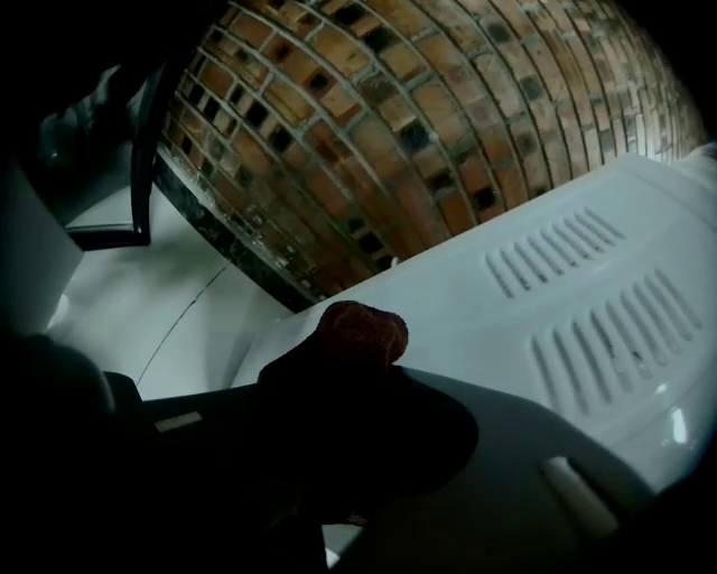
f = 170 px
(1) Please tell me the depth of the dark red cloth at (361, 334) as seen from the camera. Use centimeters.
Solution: 9.5
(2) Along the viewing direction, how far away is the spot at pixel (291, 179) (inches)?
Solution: 11.3
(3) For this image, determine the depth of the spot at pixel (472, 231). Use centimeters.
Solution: 15.5
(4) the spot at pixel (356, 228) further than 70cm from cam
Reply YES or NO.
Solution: NO
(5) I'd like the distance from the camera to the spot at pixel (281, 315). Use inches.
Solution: 20.8
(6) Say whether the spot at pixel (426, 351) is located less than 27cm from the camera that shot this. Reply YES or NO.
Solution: YES
